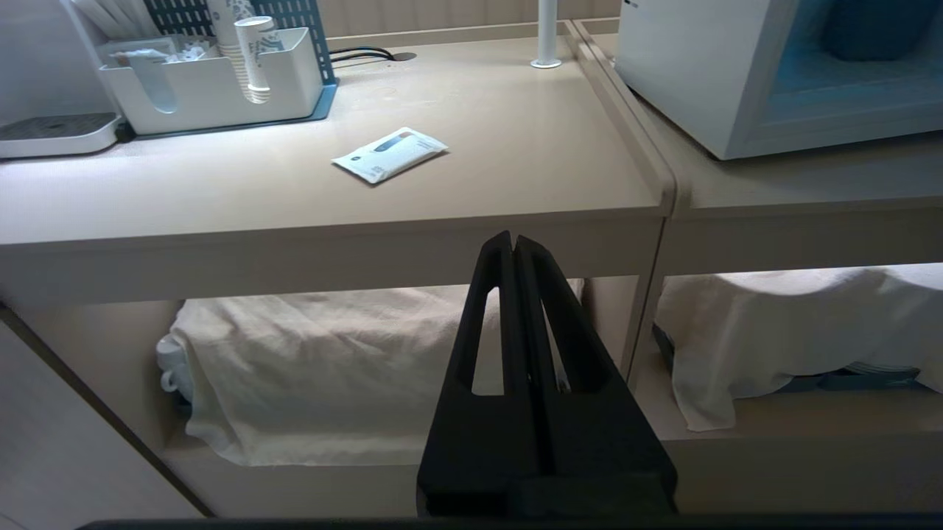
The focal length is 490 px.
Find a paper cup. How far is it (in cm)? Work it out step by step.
Location: (260, 39)
Edges: (244, 56), (283, 46)
Size in pixels = √((283 − 244)² + (56 − 46)²) = 40 px
Actual size ≈ 5.7 cm
Depth = focal length × actual size ÷ size in pixels = 490 × 5.7 ÷ 40 = 69.8 cm
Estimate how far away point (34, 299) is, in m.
0.592
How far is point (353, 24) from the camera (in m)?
1.023
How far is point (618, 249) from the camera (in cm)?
54.9
